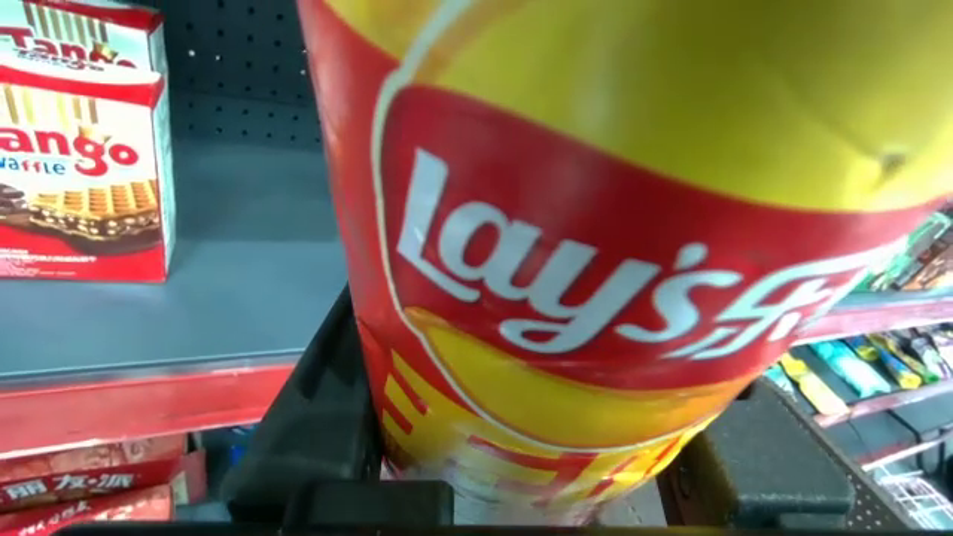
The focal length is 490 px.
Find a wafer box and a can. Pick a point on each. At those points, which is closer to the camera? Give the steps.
Wafer box: at (87, 201), depth ≈ 29.2 cm
Can: at (633, 170), depth ≈ 3.9 cm
Depths: 3.9 < 29.2
Closer to the camera: can
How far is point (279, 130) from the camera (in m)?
0.502
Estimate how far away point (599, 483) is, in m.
0.076
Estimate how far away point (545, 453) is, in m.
0.069
